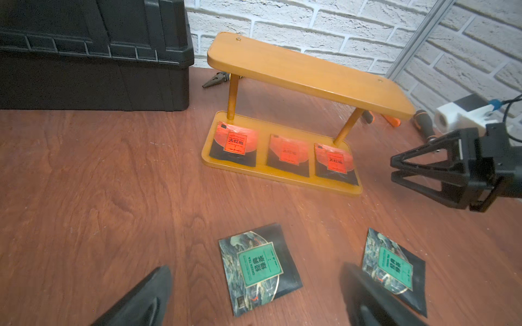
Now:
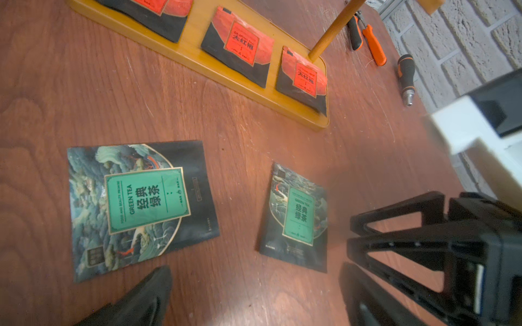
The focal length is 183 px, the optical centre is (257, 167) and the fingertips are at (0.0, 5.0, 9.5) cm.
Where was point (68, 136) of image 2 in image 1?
[216, 233]
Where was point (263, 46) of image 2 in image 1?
[302, 149]
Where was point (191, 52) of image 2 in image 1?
[262, 169]
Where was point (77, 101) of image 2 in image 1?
[216, 213]
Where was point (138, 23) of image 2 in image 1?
[235, 163]
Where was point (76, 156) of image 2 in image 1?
[223, 244]
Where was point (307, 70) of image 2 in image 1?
[335, 155]
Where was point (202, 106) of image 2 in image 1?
[274, 199]
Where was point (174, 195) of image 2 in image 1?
[272, 261]
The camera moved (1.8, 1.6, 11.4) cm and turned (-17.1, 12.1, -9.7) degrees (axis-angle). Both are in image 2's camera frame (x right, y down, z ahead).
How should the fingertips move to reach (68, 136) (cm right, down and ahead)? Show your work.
In image 1: (216, 233)
Lens distortion: small
Corrected for the turn = (216, 233) rotated by (17.1, -12.1, 9.7) degrees = (170, 167)
Parallax in x = 170 − 68 = 102 px
Pixels from centre = 170 − 257 = -87 px
Depth = (focal length × move right − pixels from centre × move ahead) / parallax = (183 × 1.8 − (-87) × 11.4) / 102 = (329.4 − (-991.8)) / 102 = 1321.2 / 102 = 13.0 cm
Right of the camera = (x − centre x) × depth / focal length = (68 − 257) × 13.0 / 183 = -13.4 cm
Down from the camera = (y − centre y) × depth / focal length = (136 − 167) × 13.0 / 183 = -2.2 cm
Offset = (right, down, depth) − fingertips = (-13.4, -2.2, 13.0) − (0.0, 5.0, 9.5) = (-13.4, -7.2, 3.5) cm
If I closed now, would that point be between the fingertips? no
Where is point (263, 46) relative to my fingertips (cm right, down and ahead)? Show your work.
In image 1: (302, 149)
Lens distortion: small, but non-square pixels can throw off triangulation
Depth ≈ 23.8 cm
Right of the camera ≈ 0.9 cm
Down from the camera ≈ -14.8 cm
Offset = (right, down, depth) − fingertips = (0.9, -14.8, 23.8) − (0.0, 5.0, 9.5) = (0.9, -19.8, 14.3) cm
If I closed now, would that point be between the fingertips? no
